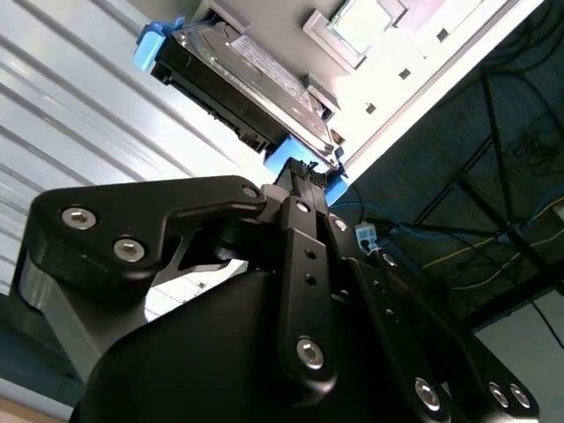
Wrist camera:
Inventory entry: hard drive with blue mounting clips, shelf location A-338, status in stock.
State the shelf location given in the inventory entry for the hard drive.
The shelf location is A-338.
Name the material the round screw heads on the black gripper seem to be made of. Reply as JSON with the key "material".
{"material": "metal"}
The disk near (248, 74) — depth?
17.2 cm
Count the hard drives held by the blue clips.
There is one hard drive.
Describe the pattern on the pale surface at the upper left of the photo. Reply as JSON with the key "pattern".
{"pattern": "parallel diagonal stripes"}
